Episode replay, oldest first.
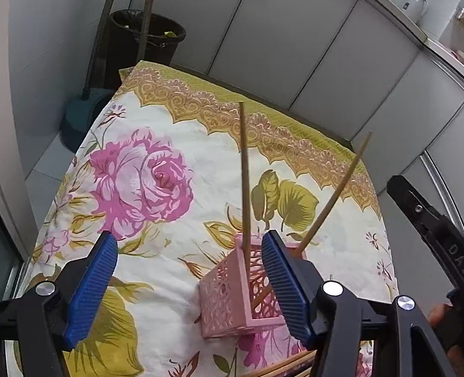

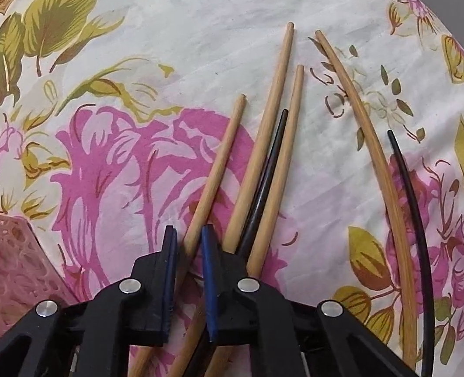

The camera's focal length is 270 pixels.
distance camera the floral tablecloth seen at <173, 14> Somewhere near 14.8 cm.
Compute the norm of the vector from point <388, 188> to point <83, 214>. 16.3 cm or so.
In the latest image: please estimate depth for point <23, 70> Point <23, 70> sits about 14.3 cm away.
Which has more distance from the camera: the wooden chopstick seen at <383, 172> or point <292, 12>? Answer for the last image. Point <292, 12>, I'd say.
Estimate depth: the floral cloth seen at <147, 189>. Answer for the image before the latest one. 32.5 cm or so.
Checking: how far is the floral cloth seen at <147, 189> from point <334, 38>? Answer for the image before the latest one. Straight line: 98.0 cm.
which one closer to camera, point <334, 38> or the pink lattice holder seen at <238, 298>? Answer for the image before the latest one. That's the pink lattice holder seen at <238, 298>.
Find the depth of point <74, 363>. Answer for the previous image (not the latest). 17.1 cm from the camera.
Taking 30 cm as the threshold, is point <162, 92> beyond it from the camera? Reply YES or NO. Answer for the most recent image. NO
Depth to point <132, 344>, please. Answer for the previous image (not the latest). 21.2 cm from the camera.
